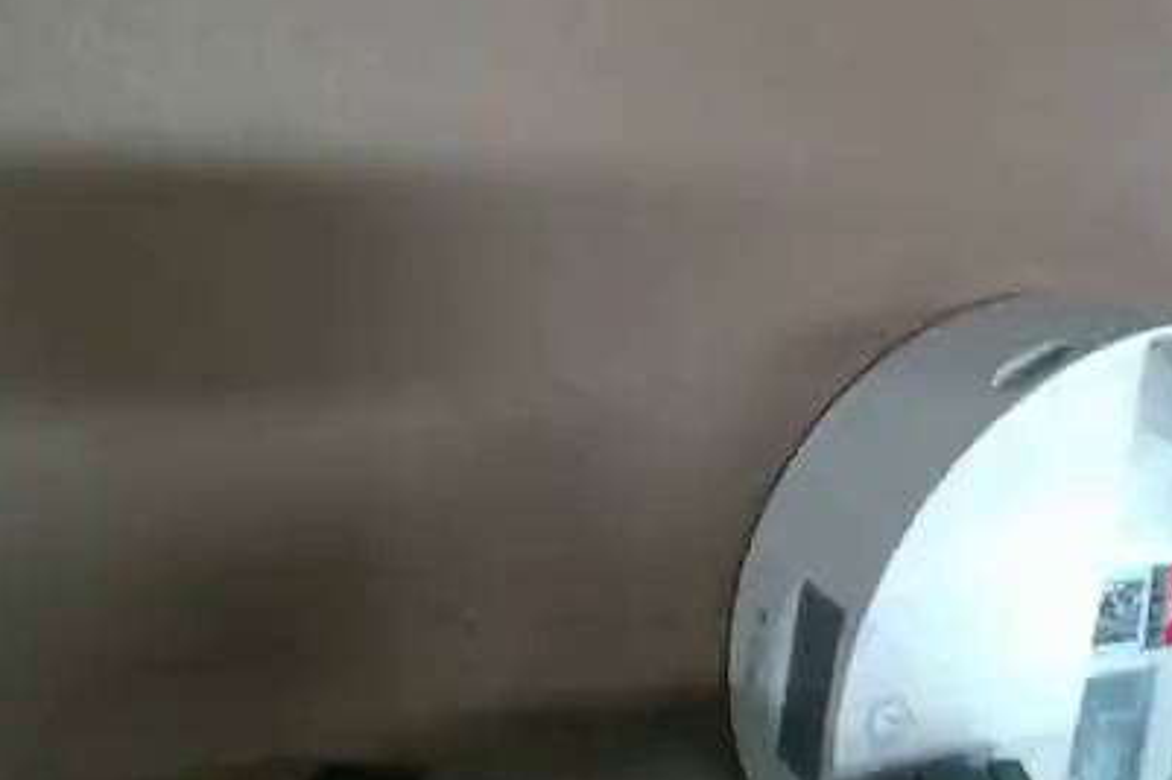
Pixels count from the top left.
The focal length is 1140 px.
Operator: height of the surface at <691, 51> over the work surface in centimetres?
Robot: 0.0 cm.
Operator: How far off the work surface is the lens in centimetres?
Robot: 15.7 cm.
